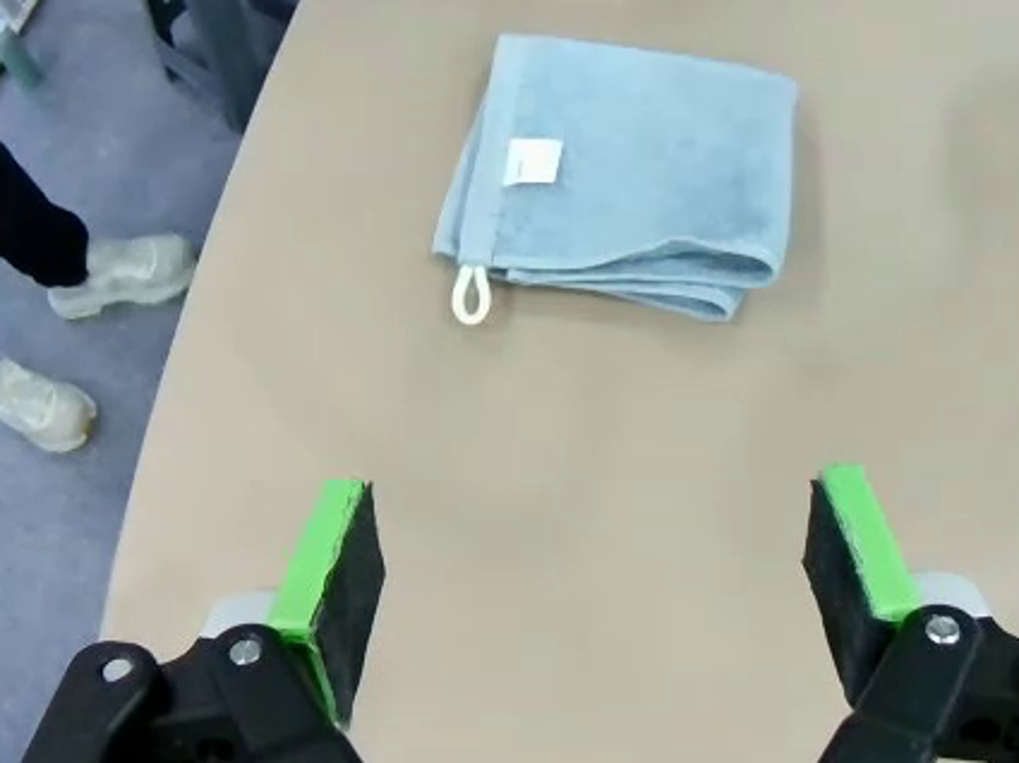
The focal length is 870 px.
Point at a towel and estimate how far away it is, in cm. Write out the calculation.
Position in the image: (624, 171)
Edges: (455, 177), (790, 194)
Apparent size = √((790 − 455)² + (194 − 177)²) = 335 px
Actual size ≈ 19.6 cm
Distance = focal length × actual size ÷ apparent size = 870 × 19.6 ÷ 335 = 50.9 cm
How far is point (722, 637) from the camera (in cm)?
39.8
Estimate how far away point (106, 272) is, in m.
1.347
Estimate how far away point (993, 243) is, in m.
0.510
